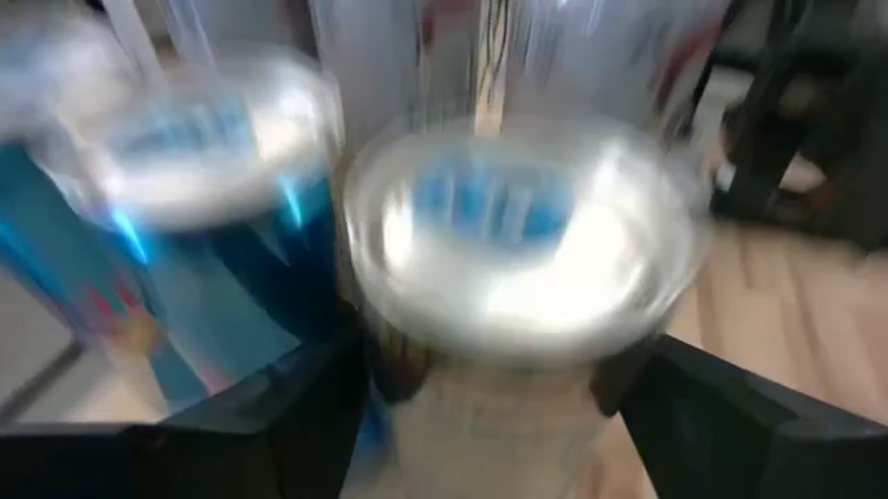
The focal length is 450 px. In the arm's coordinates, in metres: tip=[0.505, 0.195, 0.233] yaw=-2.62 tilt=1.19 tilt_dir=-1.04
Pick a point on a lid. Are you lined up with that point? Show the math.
Lid: at (521, 250)
Where the gripper would land if it went straight down: (489, 332)
Offset right in the picture ≈ 0.004 m
Offset up in the picture ≈ -0.005 m, ignoring height (the point only appears above the landing spot because of the viewpoint)
Picture right, in the arm's axes = (cos(yaw), sin(yaw)) = (cos(-2.62), sin(-2.62)) = (-0.867, -0.498)
Picture up, in the arm's axes = (-sin(yaw), cos(yaw)) = (0.498, -0.867)
Move = offset right × picture right + offset up × picture up = 0.004 × (-0.867, -0.498) + (-0.005) × (0.498, -0.867) = (-0.006, 0.002) m
Goal = tip + move = (0.505, 0.195) + (-0.006, 0.002) = (0.499, 0.197) m
Distance to move = √((-0.006)² + 0.002²) = 0.006 m
Lined up (within 0.02 m)? 0.006 < 0.02, so yes
